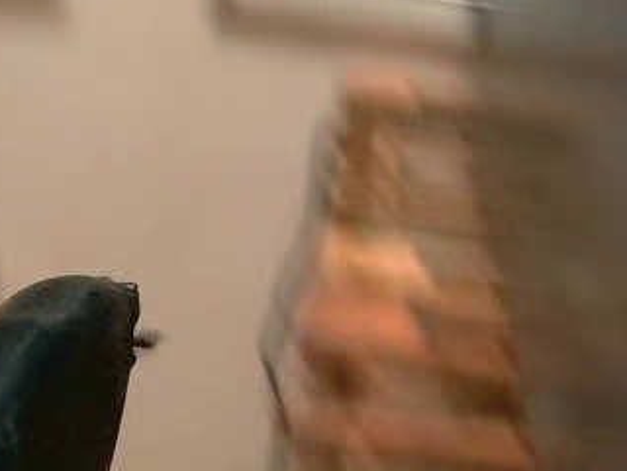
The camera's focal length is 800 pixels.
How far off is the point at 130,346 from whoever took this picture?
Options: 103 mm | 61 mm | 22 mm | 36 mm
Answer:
103 mm
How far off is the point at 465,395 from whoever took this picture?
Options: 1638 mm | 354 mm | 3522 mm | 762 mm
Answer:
354 mm
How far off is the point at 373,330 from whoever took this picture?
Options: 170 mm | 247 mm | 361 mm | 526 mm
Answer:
361 mm
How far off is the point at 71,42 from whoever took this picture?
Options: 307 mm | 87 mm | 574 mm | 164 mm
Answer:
574 mm
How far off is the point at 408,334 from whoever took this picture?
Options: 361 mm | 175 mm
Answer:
361 mm
